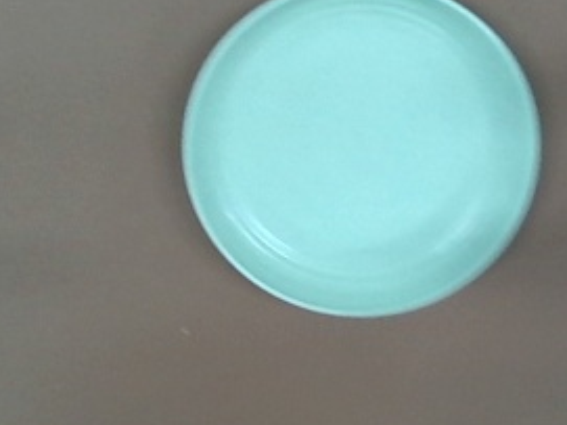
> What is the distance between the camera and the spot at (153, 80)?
47.4 centimetres
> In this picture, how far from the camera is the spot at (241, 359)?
53.6 centimetres
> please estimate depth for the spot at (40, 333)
54.1 centimetres
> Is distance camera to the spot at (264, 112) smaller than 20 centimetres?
no
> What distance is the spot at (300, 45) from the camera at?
45.3 centimetres
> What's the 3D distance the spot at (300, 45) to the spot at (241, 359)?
21.0 centimetres
